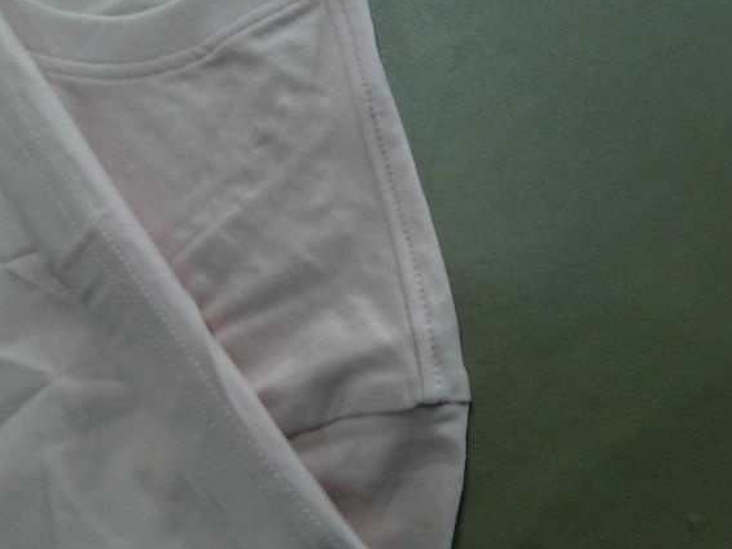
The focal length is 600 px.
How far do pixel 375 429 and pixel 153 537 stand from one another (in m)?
0.067

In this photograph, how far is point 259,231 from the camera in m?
0.171

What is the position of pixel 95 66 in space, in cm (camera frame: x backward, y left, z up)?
(-18.7, 8.5, 6.5)

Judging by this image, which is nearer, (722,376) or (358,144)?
(722,376)

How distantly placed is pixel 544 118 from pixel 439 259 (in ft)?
0.158

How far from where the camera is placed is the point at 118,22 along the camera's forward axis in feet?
0.615

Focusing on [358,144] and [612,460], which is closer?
[612,460]

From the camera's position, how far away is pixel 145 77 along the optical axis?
184 mm

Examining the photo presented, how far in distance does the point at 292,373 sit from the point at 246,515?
38mm

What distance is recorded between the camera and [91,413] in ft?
0.560

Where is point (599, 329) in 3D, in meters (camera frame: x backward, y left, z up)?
(-0.152, -0.059, -0.014)

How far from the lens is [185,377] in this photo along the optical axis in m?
0.167

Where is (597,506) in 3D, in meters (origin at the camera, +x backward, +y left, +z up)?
(-0.146, -0.056, -0.057)

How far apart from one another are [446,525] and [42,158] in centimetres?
15.8

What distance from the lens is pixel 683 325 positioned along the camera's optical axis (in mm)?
148

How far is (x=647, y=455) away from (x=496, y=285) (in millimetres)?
55

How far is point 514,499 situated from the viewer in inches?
5.91

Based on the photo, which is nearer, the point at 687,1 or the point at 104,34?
the point at 687,1

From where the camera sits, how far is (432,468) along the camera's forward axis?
155 millimetres

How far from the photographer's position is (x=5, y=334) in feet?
0.585
